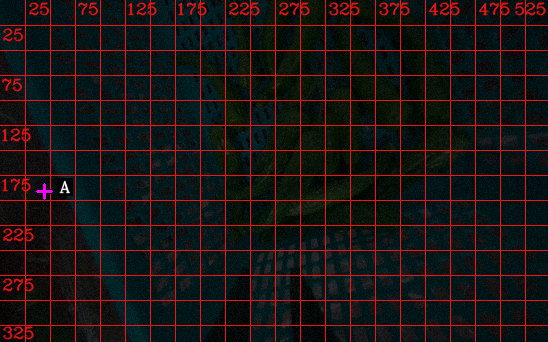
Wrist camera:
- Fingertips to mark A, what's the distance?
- 34.9 cm
